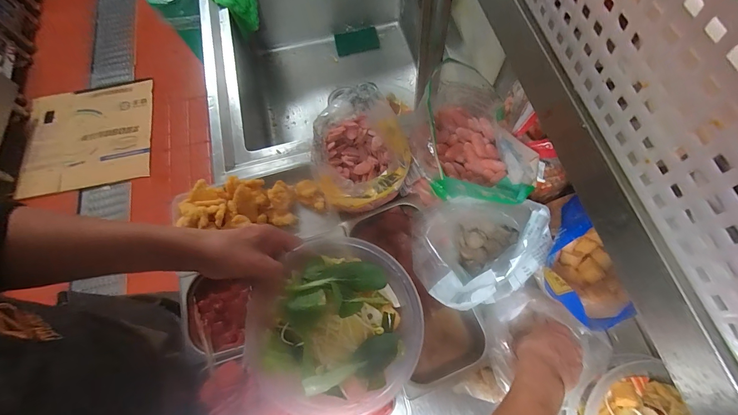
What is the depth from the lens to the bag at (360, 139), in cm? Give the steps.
Edge pixels: (361, 83), (360, 212)
True size across the view ~ 23.3 cm
Apparent size = sqrt((361 - 360)**2 + (212 - 83)**2) = 129 px
Focal length ~ 340 px
Distance from the camera = focal length * true size / apparent size = 340 * 23.3 / 129 = 61.4 cm
